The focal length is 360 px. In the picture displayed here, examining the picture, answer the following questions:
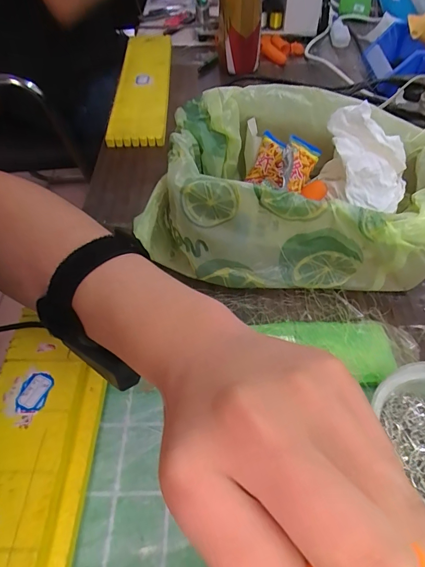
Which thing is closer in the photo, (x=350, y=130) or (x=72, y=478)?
(x=72, y=478)

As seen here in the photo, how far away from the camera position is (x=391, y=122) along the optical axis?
334 millimetres

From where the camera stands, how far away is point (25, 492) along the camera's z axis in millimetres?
248

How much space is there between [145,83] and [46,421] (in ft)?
1.81

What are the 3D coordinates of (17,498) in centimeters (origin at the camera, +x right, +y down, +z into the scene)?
(-12.8, 14.2, 24.6)

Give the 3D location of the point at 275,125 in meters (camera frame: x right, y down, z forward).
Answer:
(0.066, -0.166, 0.372)

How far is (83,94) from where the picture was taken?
787 mm

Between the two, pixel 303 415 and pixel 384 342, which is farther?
pixel 384 342

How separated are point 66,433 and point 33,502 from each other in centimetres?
4.4

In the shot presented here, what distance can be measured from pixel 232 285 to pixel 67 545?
0.754 ft

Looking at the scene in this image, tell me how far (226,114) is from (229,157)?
1.53 inches

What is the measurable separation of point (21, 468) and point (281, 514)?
0.752 ft

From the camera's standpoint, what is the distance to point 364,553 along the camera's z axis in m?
0.08

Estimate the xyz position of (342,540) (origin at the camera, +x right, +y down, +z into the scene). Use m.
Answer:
(0.031, 0.060, 0.084)

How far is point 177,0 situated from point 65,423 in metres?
0.98

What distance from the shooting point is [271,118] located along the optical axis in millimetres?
367

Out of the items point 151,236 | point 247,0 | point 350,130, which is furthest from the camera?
point 247,0

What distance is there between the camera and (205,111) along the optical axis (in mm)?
347

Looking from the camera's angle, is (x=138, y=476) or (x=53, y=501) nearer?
(x=53, y=501)

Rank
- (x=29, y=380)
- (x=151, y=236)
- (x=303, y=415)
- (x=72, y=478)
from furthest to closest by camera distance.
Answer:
(x=151, y=236) → (x=29, y=380) → (x=72, y=478) → (x=303, y=415)

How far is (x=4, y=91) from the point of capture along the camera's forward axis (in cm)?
73.8

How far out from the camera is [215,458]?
10.7cm

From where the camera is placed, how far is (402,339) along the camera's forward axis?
0.32 m
